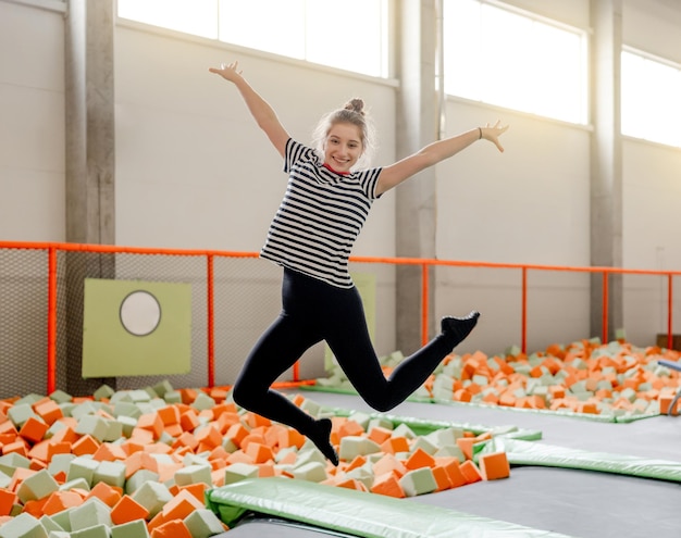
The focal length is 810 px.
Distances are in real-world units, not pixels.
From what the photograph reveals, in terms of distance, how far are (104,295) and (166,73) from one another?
80.7 inches

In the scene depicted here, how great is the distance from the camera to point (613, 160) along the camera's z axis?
10.2 m

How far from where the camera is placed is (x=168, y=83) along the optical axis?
262 inches

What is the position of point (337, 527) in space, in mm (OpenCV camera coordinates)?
(-8, 798, 2512)

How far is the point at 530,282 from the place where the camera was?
952 cm

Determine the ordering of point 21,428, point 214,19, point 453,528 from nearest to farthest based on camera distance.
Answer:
point 453,528 → point 21,428 → point 214,19

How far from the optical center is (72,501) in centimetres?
300

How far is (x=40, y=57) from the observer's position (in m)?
6.09

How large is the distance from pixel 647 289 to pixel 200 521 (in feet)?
31.1

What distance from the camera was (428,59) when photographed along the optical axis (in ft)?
27.0

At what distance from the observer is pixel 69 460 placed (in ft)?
11.9

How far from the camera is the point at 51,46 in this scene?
6145 mm

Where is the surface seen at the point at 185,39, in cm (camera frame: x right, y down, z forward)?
(-128, -189, 670)

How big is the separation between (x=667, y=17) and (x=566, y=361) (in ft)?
19.6

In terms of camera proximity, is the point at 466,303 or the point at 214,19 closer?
the point at 214,19

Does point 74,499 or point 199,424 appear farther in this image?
point 199,424

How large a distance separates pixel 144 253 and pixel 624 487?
3825 millimetres

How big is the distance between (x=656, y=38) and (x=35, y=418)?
10033 mm

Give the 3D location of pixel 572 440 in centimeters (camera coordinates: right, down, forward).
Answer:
(120, 89, 423)

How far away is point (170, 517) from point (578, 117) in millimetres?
8960

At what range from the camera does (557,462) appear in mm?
3512

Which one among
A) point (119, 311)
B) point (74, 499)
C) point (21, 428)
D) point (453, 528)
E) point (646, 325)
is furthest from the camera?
point (646, 325)

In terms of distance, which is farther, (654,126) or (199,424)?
(654,126)
